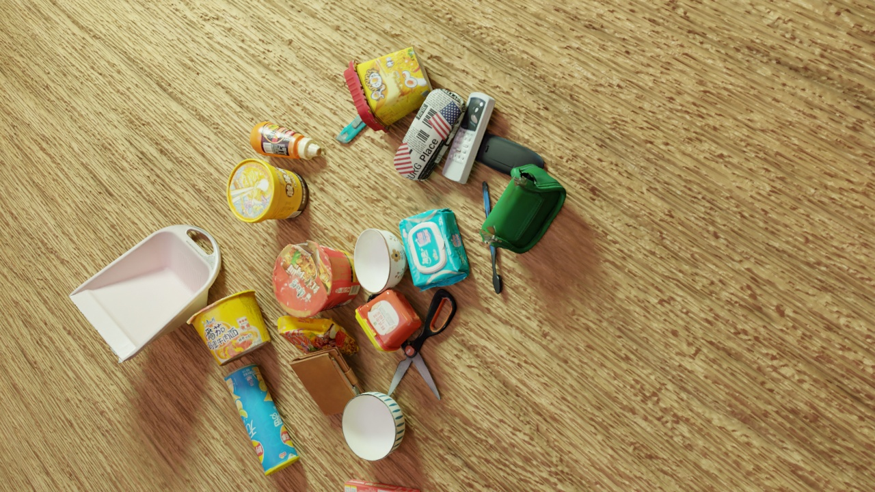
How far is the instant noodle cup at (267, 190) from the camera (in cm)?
119.9
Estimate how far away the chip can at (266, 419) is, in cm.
123.9
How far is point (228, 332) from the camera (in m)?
1.186
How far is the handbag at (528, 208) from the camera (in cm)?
95.2
